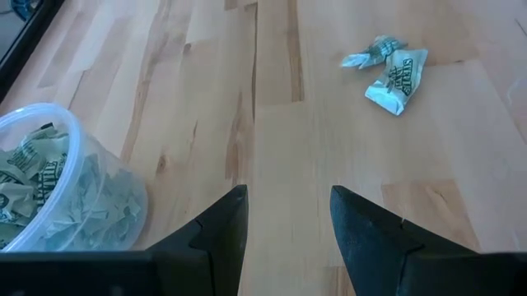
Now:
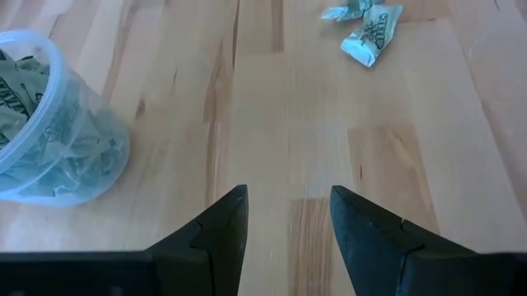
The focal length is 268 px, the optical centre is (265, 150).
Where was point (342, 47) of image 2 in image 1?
[366, 94]
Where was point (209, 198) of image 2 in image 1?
hidden
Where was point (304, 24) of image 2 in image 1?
[324, 71]
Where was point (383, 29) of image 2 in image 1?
[409, 74]
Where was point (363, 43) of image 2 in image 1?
[389, 90]
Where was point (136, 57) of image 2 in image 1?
[156, 110]
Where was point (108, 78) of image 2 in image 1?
[128, 132]
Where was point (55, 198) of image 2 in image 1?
hidden
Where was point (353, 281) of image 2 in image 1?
on the gripper
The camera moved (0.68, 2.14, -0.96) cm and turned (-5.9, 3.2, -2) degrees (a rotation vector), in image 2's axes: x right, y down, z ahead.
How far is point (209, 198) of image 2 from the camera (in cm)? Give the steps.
Match in image 1: hidden, so can't triangulate
Estimated depth ≈ 18.6 cm
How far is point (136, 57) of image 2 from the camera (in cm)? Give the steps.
Match in image 1: (156, 110)
Lens distortion: small
With the camera's turn undone = (156, 110) rotated by (5.9, -3.2, 2) degrees = (138, 76)
Shift in y = 76 − 57 = 19 px
Pixels from centre = 76 − 150 = -74 px
Depth = (focal length × move down − pixels from centre × move ahead) ÷ shift = (268 × 2.14 − (-74) × (-0.96)) ÷ 19 = (573.52 − 71.04) ÷ 19 = 502.48 ÷ 19 = 26.4 cm
